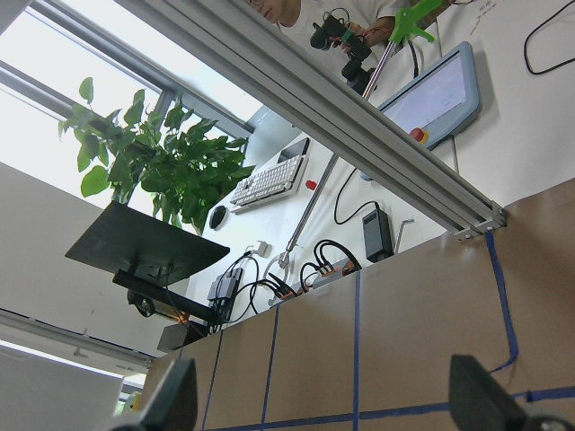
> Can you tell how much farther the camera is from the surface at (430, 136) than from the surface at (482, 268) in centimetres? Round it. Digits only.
27
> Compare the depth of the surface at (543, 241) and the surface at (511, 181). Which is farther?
surface at (511, 181)
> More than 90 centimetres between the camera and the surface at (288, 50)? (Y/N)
N.
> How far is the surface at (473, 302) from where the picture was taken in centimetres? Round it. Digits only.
53
